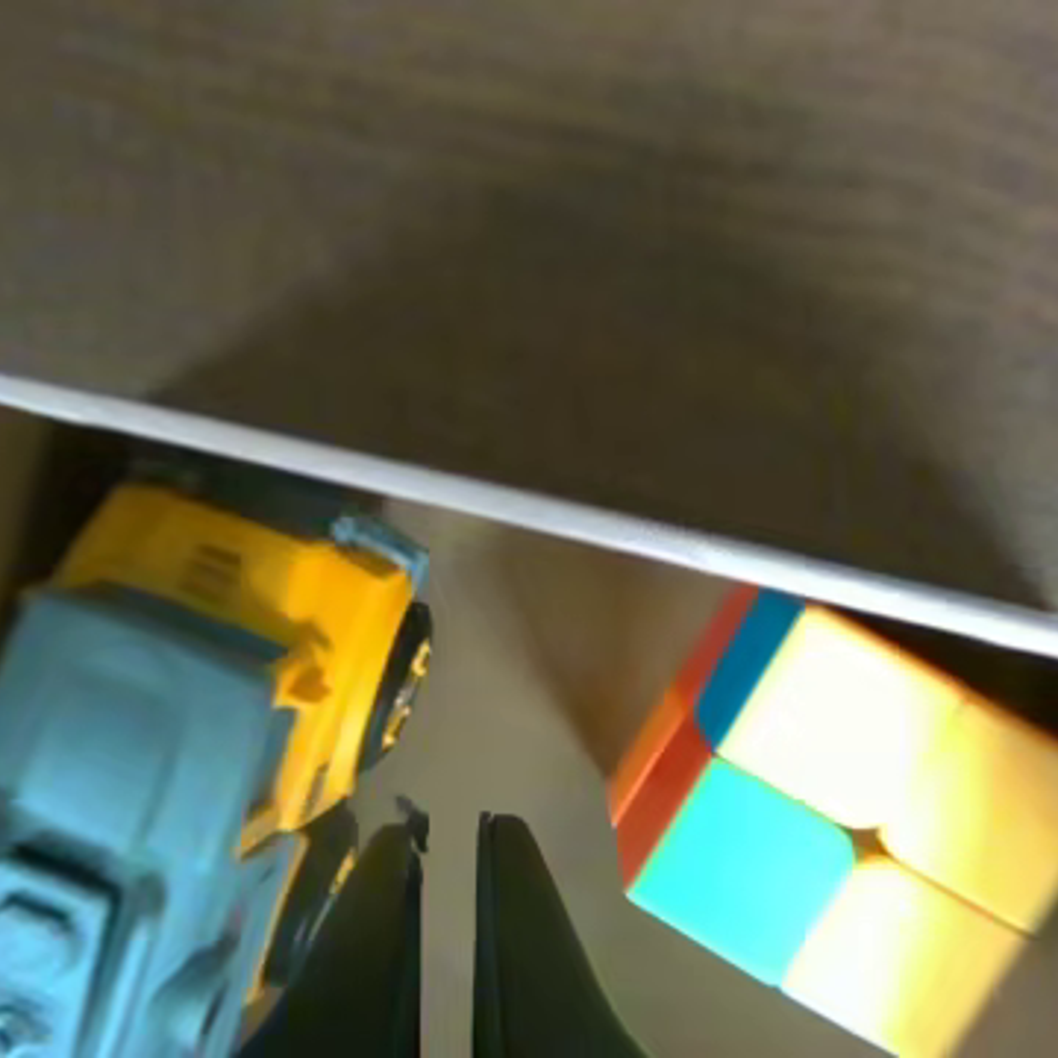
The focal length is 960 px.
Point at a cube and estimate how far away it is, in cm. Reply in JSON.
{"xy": [903, 959], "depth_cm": 13.2}
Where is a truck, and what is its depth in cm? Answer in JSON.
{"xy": [198, 703], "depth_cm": 12.8}
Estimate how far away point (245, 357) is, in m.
0.20
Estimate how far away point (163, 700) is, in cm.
12.8
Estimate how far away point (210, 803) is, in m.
0.13
